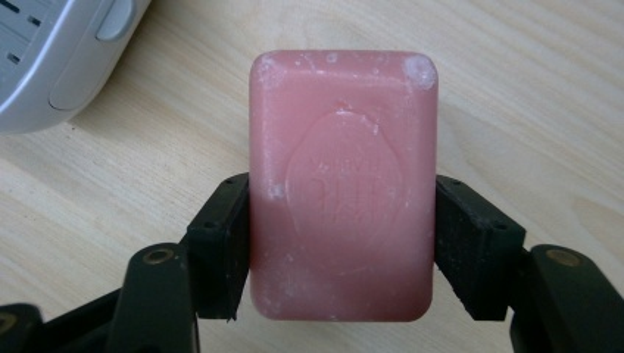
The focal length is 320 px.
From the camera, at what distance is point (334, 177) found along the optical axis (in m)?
0.085

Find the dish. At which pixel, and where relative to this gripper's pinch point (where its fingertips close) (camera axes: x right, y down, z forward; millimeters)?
[52,66], offset (-94, -43, -8)

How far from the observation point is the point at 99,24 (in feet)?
0.360

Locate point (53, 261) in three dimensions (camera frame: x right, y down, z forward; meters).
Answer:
(-0.131, 0.043, 0.162)

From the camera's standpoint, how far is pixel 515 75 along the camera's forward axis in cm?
15.4

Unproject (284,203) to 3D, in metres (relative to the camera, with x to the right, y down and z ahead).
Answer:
(-0.007, 0.007, 0.086)

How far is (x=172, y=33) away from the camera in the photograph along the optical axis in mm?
157

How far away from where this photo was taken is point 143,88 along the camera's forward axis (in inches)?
6.22

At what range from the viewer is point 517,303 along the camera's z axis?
0.224 feet

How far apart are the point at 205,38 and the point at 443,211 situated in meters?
0.137

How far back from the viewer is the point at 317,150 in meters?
0.084

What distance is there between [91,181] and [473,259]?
17.2 centimetres

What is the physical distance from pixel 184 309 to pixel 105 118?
143 millimetres

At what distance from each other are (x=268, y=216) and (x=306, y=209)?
1.1 cm

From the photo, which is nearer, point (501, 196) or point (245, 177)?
point (245, 177)

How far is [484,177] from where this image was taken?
0.511 ft

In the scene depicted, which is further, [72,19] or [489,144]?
[489,144]
